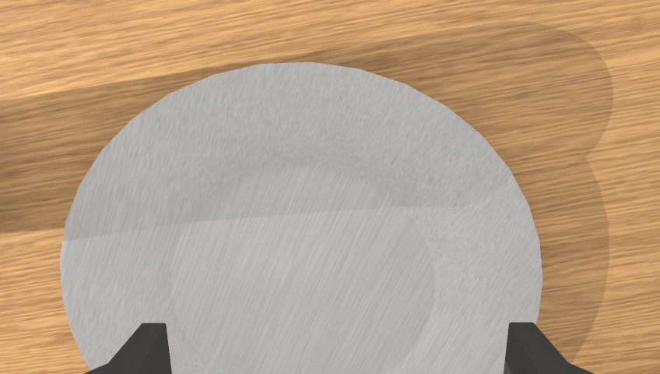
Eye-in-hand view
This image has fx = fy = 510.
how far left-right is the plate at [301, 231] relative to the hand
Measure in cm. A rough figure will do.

Left 2 cm.

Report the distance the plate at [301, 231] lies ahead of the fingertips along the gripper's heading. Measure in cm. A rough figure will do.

13 cm.

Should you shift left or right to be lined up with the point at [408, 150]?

Right.

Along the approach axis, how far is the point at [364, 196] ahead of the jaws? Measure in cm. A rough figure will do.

13 cm.

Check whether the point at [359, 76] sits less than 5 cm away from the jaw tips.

No.

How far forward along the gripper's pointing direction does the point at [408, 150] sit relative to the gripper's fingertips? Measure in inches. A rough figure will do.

5 in.

